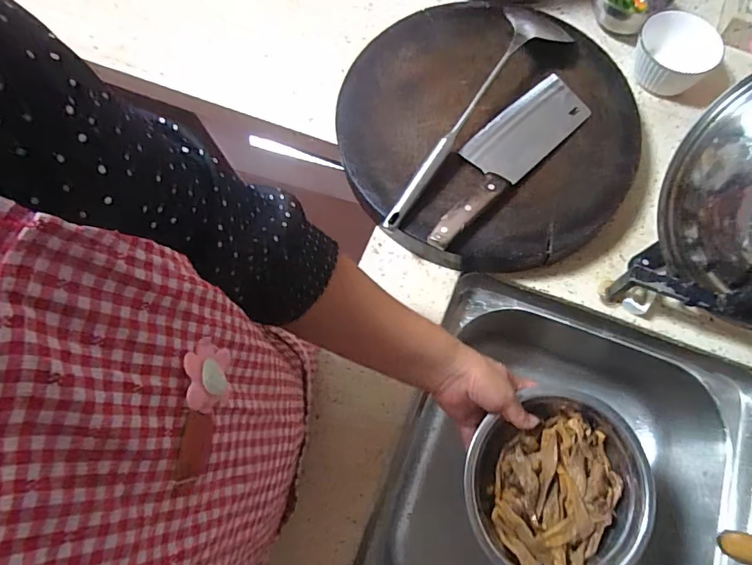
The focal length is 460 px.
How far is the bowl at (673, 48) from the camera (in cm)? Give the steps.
Opposite edges: (634, 52), (724, 52)
Actual size ≈ 12.7 cm
Size in pixels = 724 - 634 = 90 px
Depth = focal length · actual size / size in pixels = 460 · 12.7 / 90 = 64.9 cm
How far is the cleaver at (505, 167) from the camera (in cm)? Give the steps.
Opposite edges: (427, 240), (582, 101)
Actual size ≈ 25.3 cm
Size in pixels = √((582 - 427)² + (240 - 101)²) = 208 px
Depth = focal length · actual size / size in pixels = 460 · 25.3 / 208 = 56.0 cm
